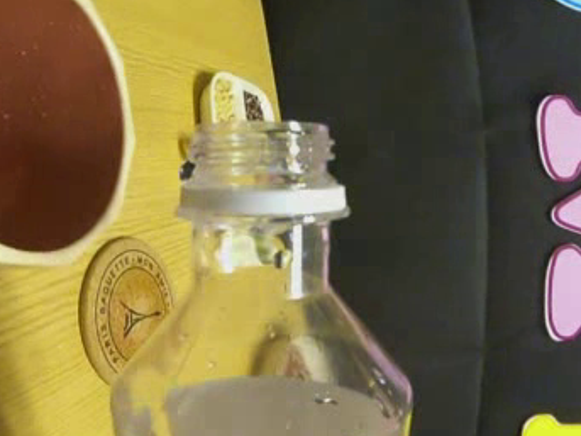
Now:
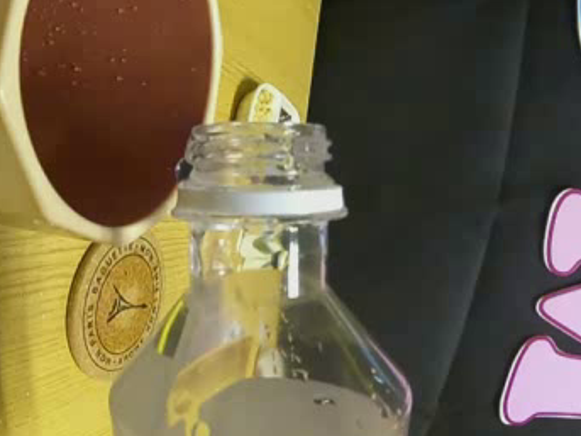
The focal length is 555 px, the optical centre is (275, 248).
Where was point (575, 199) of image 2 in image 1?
[557, 104]
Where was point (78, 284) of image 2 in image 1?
[85, 308]
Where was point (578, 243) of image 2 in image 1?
[574, 146]
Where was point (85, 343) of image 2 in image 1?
[107, 361]
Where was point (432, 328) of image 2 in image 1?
[456, 261]
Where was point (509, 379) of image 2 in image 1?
[546, 295]
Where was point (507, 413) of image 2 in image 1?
[555, 329]
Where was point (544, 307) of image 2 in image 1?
[560, 216]
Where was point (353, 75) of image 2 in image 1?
[309, 42]
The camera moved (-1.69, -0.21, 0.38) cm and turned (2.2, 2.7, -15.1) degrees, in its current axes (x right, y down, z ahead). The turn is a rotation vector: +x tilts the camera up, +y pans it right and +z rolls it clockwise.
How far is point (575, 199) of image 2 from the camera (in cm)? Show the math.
Match in image 1: (557, 104)
Lens distortion: too large to triangulate
Depth by eye ≈ 59.2 cm
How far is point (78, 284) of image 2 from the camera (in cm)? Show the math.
Match in image 1: (85, 308)
Lens distortion: too large to triangulate
Depth by eye ≈ 22.7 cm
